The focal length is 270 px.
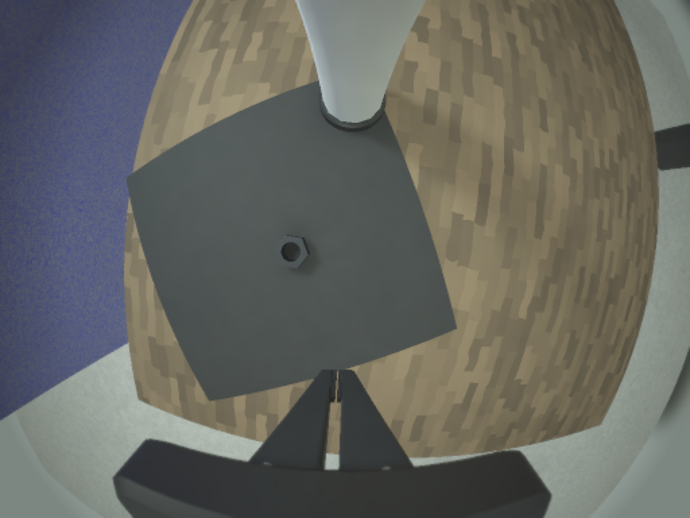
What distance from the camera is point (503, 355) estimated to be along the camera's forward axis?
1.244ft

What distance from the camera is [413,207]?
1.157 feet

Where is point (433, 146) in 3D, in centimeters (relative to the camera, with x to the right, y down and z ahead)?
(12.2, -15.5, 34.5)

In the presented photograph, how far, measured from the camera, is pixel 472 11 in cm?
31.3

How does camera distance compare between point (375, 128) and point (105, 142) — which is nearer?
point (375, 128)

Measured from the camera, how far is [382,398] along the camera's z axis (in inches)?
15.17

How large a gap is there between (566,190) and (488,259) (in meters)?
0.204

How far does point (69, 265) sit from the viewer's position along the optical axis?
14.75 inches

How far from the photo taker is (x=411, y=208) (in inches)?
13.89

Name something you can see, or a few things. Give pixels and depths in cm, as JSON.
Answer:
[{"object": "nut", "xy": [282, 251], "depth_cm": 34.5}]

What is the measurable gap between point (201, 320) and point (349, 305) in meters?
0.225

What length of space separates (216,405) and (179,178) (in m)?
0.373

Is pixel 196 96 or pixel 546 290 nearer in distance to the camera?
pixel 196 96

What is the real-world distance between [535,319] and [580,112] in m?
0.401

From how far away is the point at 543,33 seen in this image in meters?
0.312

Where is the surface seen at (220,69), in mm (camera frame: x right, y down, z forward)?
(-196, -297, 329)

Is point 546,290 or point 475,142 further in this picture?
point 546,290

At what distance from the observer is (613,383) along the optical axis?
0.397 meters
